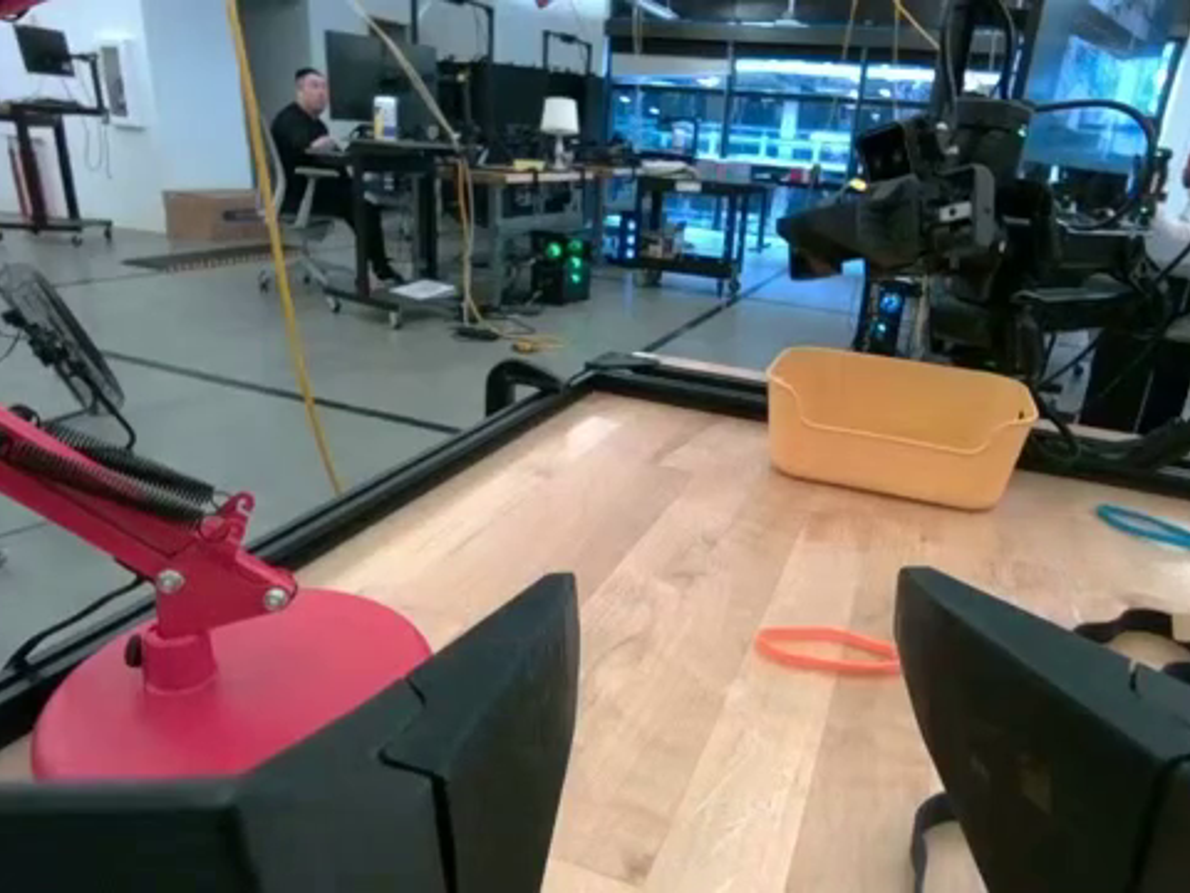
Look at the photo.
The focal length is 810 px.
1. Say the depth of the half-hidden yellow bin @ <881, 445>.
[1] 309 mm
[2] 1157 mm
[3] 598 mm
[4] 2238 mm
3
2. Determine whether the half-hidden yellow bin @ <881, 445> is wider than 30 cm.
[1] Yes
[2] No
2
